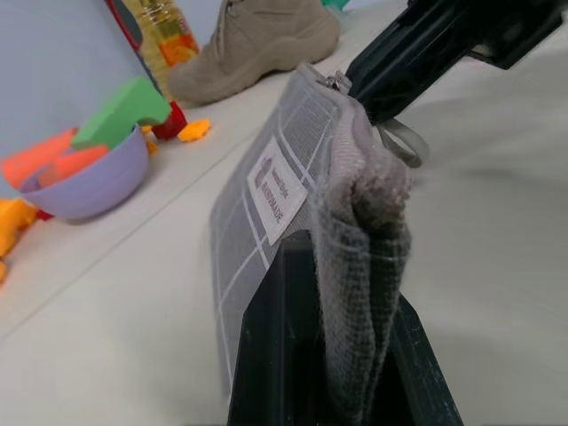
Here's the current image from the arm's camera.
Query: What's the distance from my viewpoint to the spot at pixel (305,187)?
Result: 12.4 cm
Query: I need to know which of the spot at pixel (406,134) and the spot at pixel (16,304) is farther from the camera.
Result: The spot at pixel (16,304)
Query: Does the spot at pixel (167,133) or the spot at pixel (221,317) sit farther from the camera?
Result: The spot at pixel (167,133)
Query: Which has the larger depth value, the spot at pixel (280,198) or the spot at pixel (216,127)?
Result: The spot at pixel (216,127)
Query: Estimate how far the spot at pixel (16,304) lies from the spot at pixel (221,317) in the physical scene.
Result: 23.0 cm
